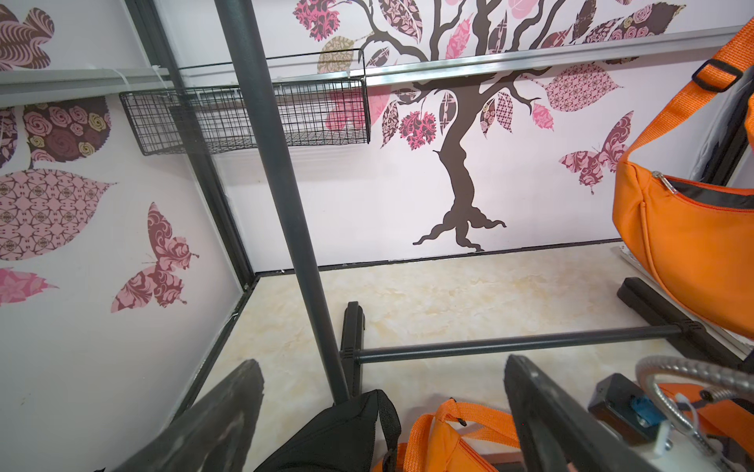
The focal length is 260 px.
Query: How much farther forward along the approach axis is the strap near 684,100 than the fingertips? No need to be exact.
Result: ~25 cm
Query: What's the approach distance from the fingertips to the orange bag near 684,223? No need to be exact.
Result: ~20 cm
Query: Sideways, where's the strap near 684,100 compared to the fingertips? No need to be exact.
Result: 33 cm to the right
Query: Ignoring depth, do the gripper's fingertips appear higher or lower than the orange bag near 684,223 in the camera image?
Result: lower
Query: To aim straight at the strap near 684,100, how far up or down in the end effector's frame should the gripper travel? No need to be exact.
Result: 7 cm up
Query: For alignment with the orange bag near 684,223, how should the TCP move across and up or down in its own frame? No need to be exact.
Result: 34 cm to the right / 4 cm down
